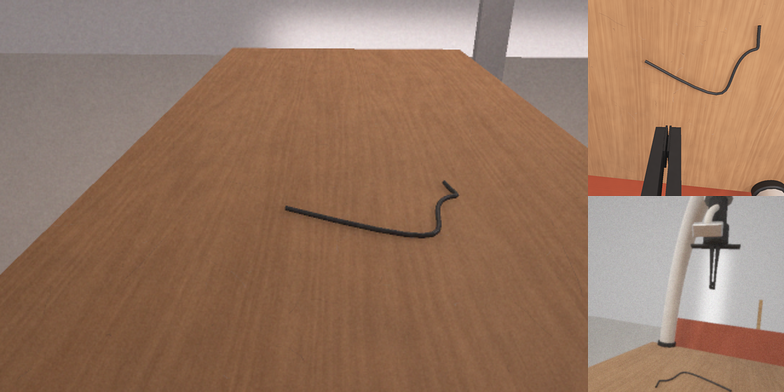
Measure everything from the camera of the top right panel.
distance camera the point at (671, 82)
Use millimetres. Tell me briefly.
The point at (671, 82) is at a depth of 410 mm.

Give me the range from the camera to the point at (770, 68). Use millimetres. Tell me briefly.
The range from the camera to the point at (770, 68) is 385 mm.

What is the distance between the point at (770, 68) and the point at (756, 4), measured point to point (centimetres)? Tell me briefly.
Going straight from the point at (770, 68) to the point at (756, 4) covers 11.4 cm.

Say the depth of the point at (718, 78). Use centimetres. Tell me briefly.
From the lens, the point at (718, 78) is about 40.0 cm away.

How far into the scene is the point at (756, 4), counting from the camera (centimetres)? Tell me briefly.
In camera coordinates, the point at (756, 4) has a depth of 32.8 cm.

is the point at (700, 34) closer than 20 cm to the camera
no

